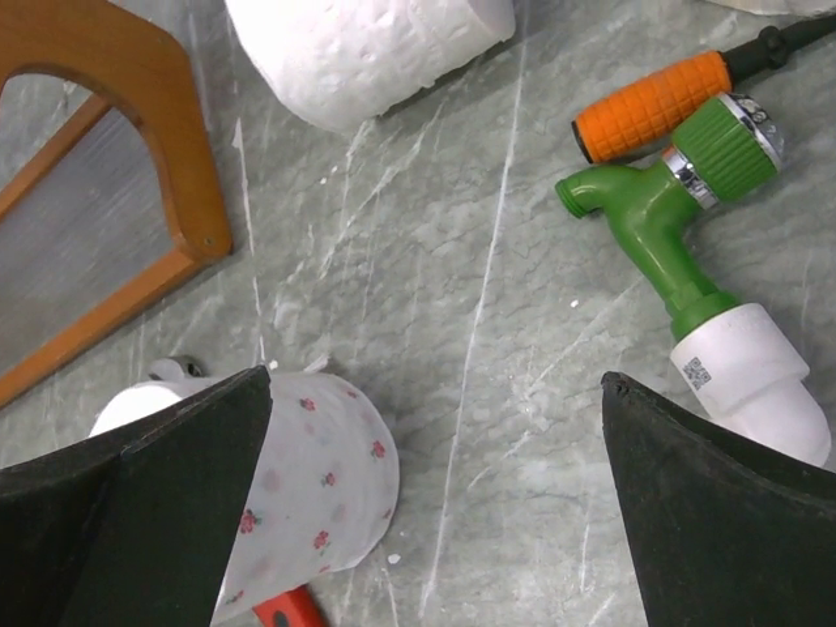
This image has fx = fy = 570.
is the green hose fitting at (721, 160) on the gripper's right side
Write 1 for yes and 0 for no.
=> 1
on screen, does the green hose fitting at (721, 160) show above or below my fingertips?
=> above
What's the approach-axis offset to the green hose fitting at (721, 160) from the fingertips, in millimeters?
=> 97 millimeters
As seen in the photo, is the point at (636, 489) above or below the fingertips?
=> below
